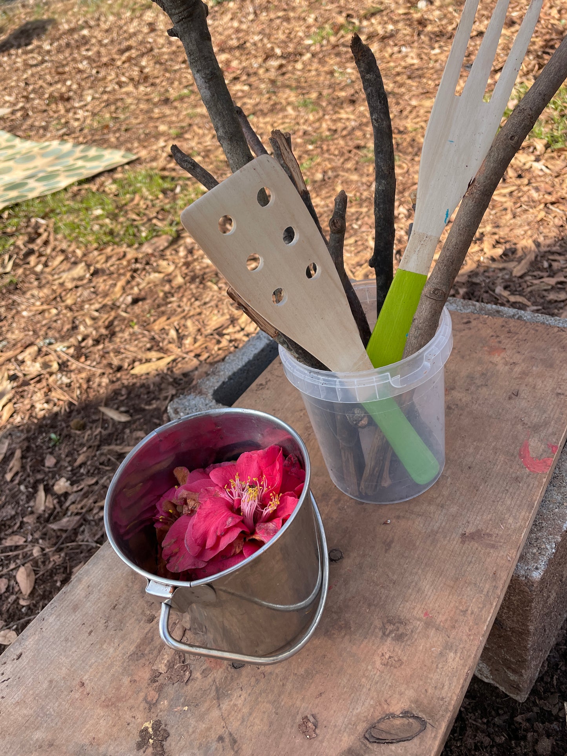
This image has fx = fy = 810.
Relative to the camera, the twig at (380, 168) sits at a depth of 569 millimeters.
The camera sees the concrete block at (227, 378) at a depth of 860 millimeters.
From the lens, the clear plastic tub at (380, 416) is about 569 millimeters away.
